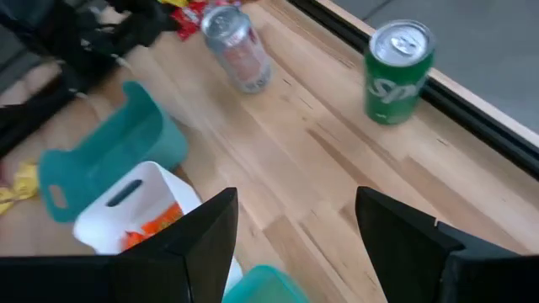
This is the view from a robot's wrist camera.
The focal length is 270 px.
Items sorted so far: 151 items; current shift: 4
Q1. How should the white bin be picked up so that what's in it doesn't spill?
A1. Grip it by its rim or handle and keep it level as you lift.

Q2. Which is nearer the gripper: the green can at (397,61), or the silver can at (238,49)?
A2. green can

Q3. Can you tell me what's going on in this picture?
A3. A black gripper is held over a wooden tabletop with drink cans, teal and white plastic bins, and some colorful items around the edges.

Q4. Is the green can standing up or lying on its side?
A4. Standing upright

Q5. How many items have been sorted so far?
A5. So far, 151 items have been sorted.

